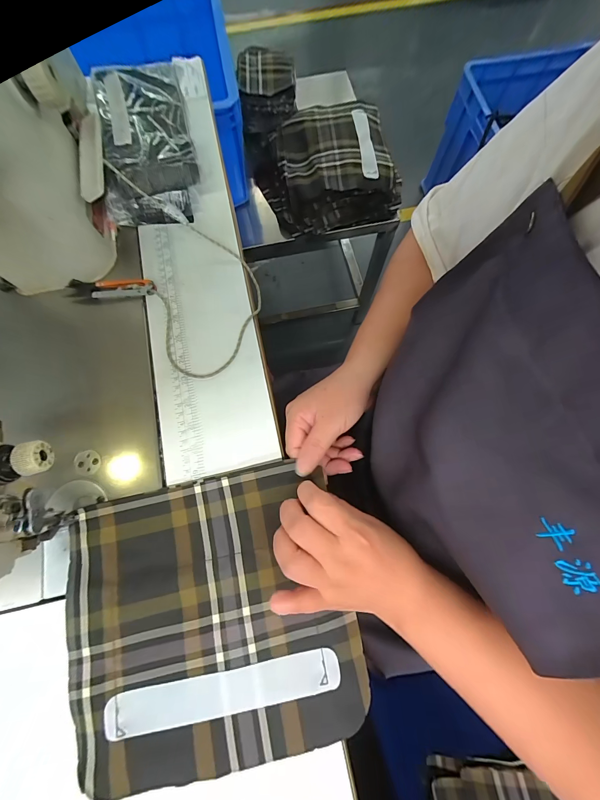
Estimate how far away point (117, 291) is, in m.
0.351
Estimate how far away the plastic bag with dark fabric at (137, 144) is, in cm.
36.7
